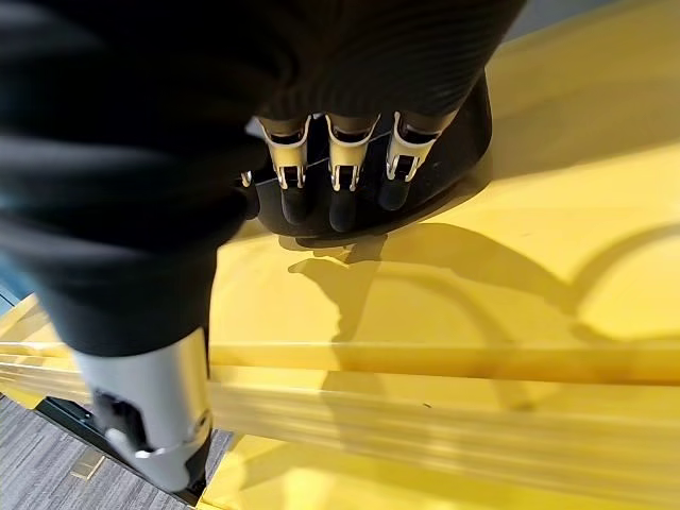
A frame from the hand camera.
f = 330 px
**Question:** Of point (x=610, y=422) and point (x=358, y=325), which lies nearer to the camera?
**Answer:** Point (x=610, y=422), I think.

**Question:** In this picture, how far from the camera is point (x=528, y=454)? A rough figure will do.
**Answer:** 9 centimeters.

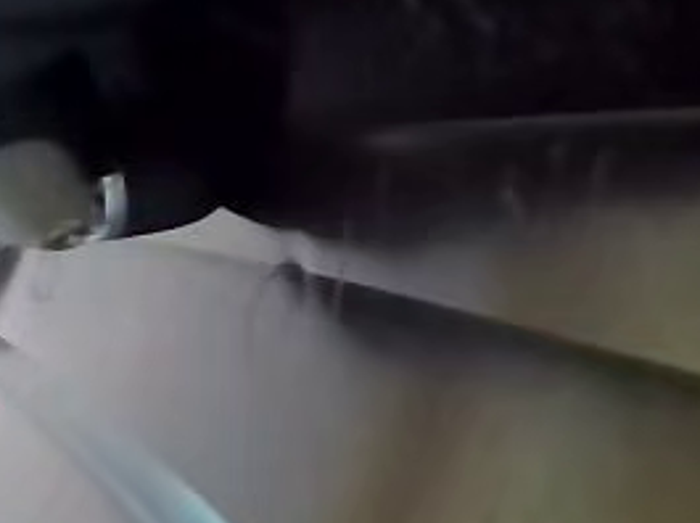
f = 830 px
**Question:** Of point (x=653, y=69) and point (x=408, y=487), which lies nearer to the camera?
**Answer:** Point (x=653, y=69), I think.

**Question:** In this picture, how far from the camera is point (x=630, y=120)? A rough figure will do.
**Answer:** 11 centimeters.

